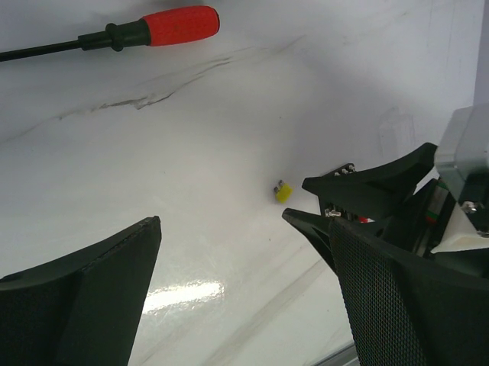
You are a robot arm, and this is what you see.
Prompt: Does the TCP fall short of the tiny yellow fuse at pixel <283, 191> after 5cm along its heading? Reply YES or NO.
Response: YES

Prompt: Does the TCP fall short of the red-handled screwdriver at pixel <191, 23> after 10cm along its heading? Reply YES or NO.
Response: YES

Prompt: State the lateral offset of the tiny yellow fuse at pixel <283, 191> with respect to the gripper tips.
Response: Right: 4.5cm

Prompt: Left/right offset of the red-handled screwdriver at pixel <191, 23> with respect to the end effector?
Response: Left: 3.1cm

